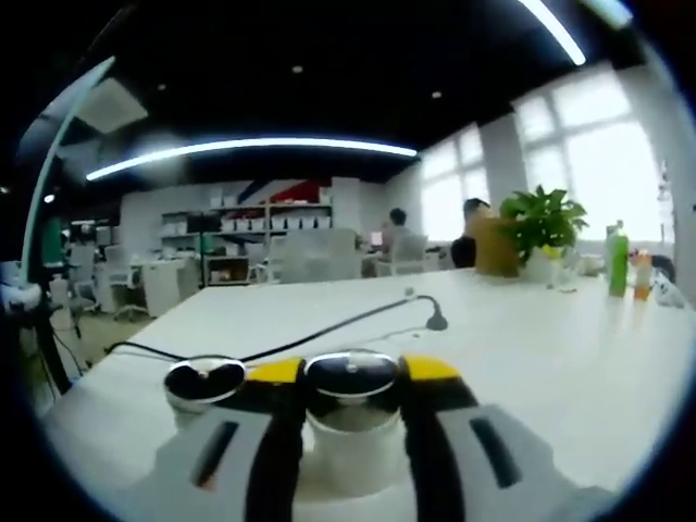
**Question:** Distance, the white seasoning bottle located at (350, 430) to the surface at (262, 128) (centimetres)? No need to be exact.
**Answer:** The distance is about 384 centimetres.

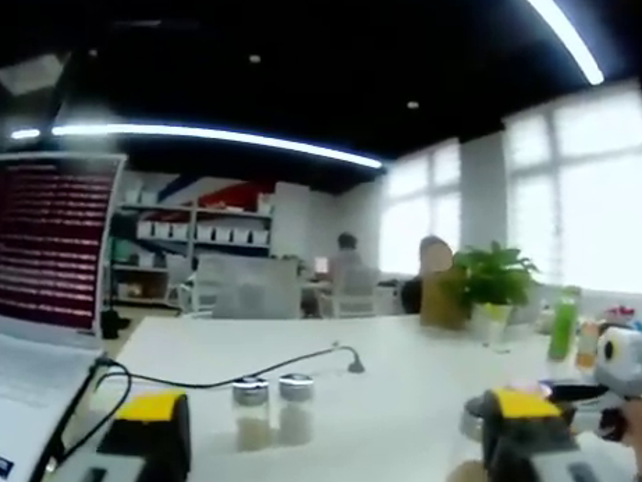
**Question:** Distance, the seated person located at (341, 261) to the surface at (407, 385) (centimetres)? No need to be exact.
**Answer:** The distance is about 235 centimetres.

